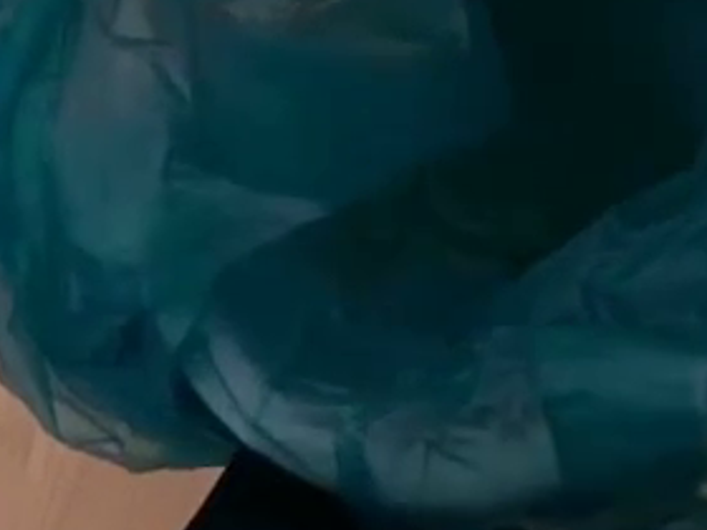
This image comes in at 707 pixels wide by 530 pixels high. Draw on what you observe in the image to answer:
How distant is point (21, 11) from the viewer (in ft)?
0.290

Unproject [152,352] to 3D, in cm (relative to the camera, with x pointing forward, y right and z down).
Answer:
(8.8, -2.2, 1.0)

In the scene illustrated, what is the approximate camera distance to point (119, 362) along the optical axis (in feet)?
0.289

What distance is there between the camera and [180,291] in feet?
0.292

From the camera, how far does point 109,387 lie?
8.8 cm

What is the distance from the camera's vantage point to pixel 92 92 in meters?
0.091

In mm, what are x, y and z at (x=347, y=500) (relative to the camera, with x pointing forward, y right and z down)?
(83, -1, 24)

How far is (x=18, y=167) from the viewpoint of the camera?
0.087m

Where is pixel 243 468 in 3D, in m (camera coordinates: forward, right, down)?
(0.092, -0.013, 0.023)

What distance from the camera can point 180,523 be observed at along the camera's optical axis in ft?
1.159

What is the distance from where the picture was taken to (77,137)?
0.293 ft

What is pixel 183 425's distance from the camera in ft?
0.288
